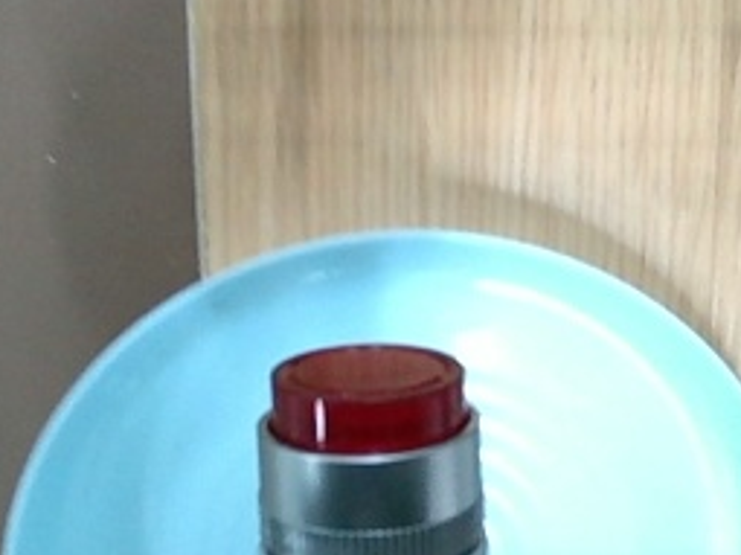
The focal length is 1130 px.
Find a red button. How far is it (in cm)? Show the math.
Pixel: (364, 399)
Edges: (274, 400), (466, 400)
Span in pixels = 466 − 274 = 192 px
True span ≈ 2.3 cm
Distance from the camera = focal length × true span ÷ span in pixels = 1130 × 2.3 ÷ 192 = 13.5 cm
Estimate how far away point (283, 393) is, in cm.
13.0
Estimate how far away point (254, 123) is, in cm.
24.5
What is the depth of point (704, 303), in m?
0.264
